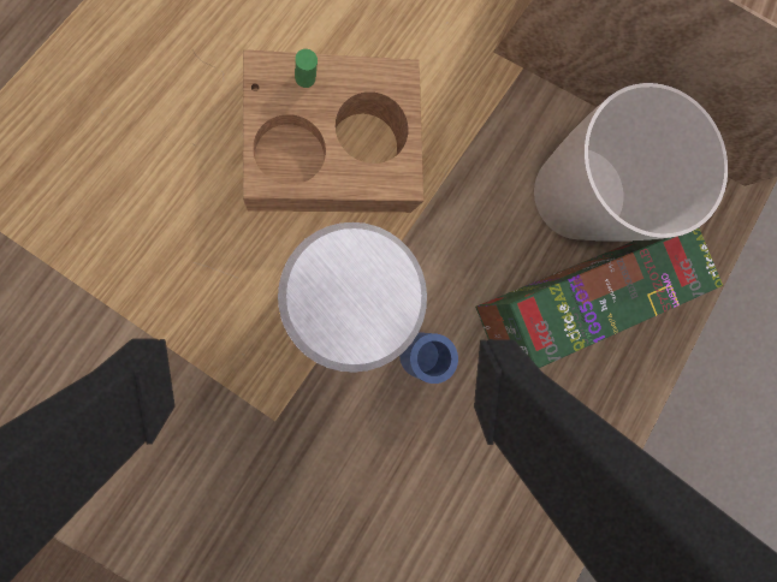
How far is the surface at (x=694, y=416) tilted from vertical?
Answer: 0 degrees
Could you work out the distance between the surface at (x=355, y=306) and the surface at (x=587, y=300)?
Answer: 16.3 centimeters
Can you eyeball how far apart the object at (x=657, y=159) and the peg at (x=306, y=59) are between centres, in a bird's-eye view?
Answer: 21.9 centimeters
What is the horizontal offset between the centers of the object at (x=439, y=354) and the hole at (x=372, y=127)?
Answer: 15.7 centimeters
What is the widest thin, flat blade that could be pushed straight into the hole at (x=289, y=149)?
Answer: 4.6 centimeters
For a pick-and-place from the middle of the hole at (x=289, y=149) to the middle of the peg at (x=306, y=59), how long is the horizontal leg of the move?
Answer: 5.0 centimeters
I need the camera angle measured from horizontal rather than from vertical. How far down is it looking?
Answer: 78 degrees
